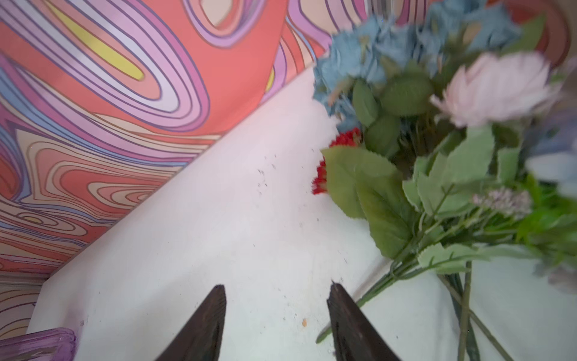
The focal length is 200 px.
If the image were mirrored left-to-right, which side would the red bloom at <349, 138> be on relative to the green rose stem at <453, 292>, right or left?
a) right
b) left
a
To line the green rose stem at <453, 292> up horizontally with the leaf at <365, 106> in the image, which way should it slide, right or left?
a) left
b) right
a
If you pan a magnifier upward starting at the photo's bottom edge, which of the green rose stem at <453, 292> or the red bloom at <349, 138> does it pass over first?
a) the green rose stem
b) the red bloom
a
